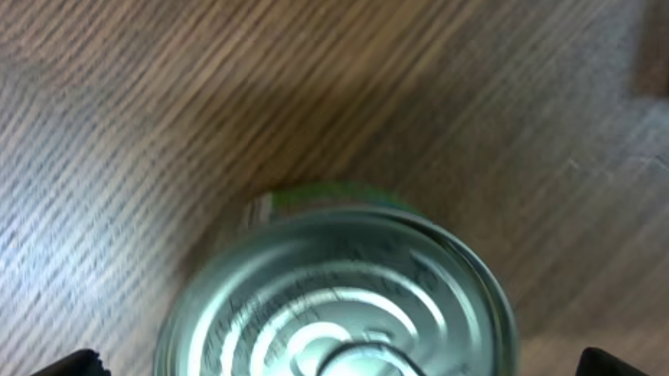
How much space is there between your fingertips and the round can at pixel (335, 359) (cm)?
0.3 centimetres
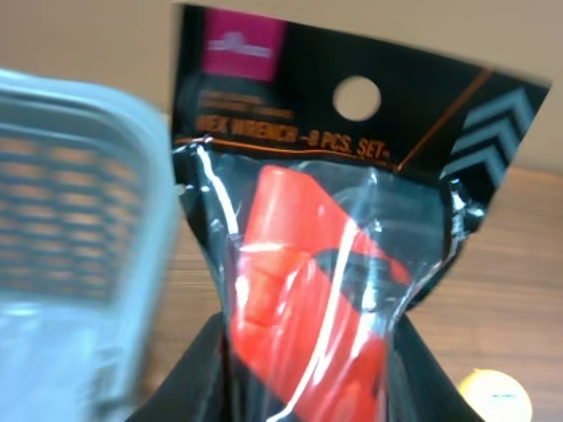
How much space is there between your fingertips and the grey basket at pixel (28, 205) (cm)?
28.9 centimetres
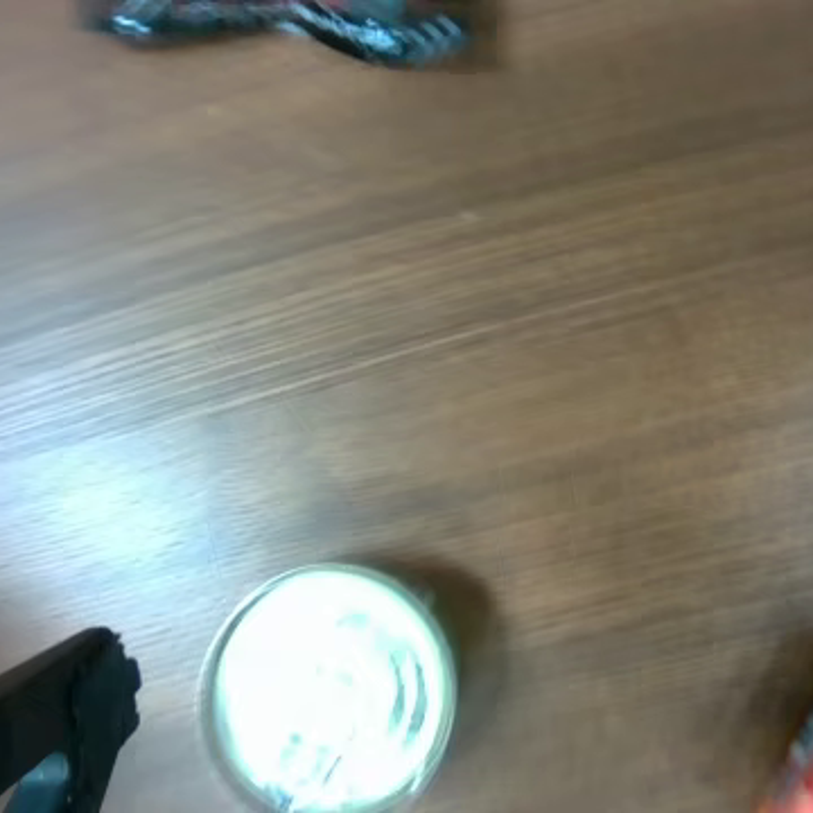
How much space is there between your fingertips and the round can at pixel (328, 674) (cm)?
14.2 centimetres
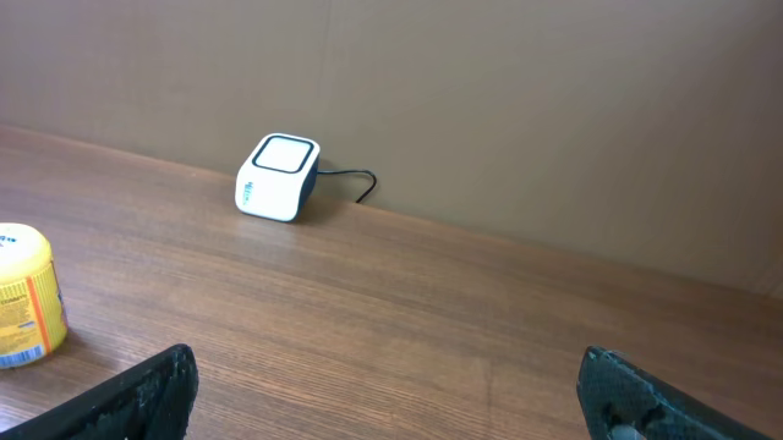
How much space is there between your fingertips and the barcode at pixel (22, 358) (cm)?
32.2 centimetres
